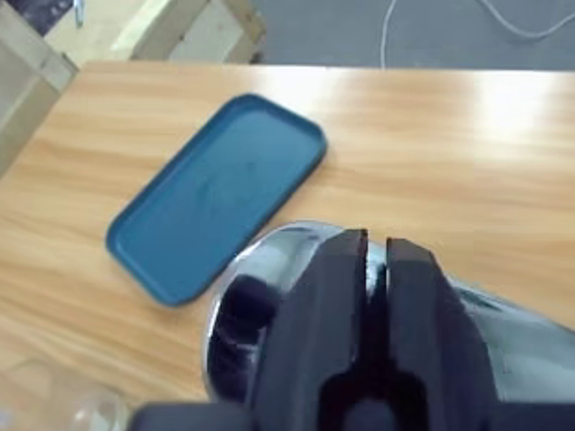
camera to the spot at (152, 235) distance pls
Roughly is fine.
61 cm
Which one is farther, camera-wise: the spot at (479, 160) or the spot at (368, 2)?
the spot at (368, 2)
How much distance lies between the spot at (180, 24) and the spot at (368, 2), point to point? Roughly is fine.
87 cm
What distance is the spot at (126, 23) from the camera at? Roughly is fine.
137 cm
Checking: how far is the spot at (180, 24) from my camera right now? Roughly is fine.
137 cm
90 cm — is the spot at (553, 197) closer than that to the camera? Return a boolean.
true
